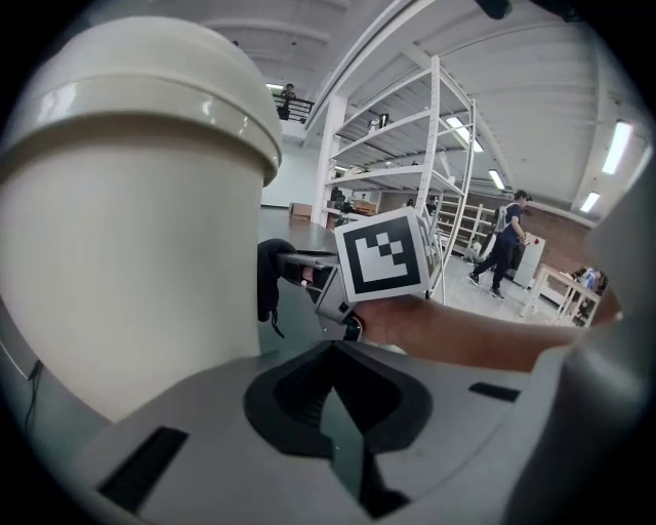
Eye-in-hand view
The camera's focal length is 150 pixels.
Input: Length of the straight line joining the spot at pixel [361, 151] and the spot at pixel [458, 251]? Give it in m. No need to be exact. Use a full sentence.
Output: The vector from the spot at pixel [361, 151] to the spot at pixel [458, 251] has a length of 5.3 metres.
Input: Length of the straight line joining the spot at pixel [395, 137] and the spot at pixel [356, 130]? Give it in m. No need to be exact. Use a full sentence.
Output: The vector from the spot at pixel [395, 137] to the spot at pixel [356, 130] has a length of 1.0 metres.
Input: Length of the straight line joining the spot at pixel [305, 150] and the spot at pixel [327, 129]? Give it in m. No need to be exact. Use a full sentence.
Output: The vector from the spot at pixel [305, 150] to the spot at pixel [327, 129] has a length of 3.5 metres.
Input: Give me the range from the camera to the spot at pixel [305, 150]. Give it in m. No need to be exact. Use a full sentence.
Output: Measured from the camera, the spot at pixel [305, 150] is 4.9 metres away.
